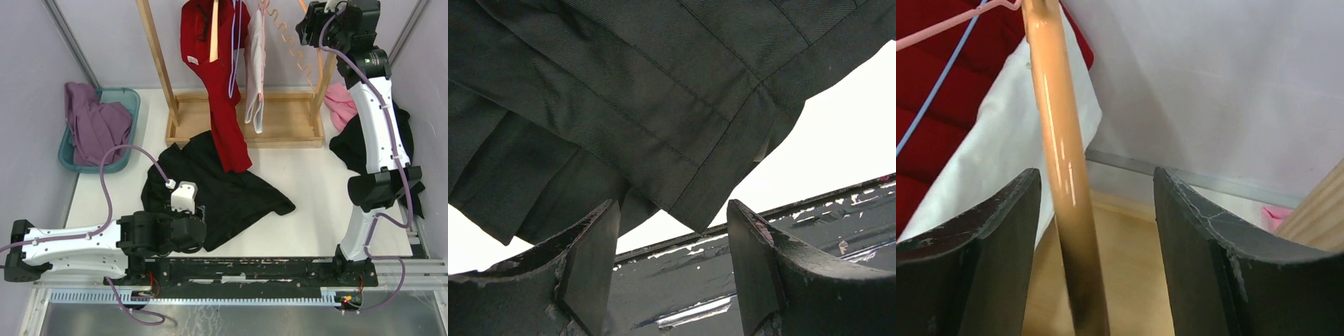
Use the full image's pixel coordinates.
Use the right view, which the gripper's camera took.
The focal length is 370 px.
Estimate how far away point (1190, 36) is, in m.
0.393
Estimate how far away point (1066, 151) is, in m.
0.108
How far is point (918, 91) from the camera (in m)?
0.298
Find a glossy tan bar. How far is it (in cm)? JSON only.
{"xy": [1050, 80], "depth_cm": 10.6}
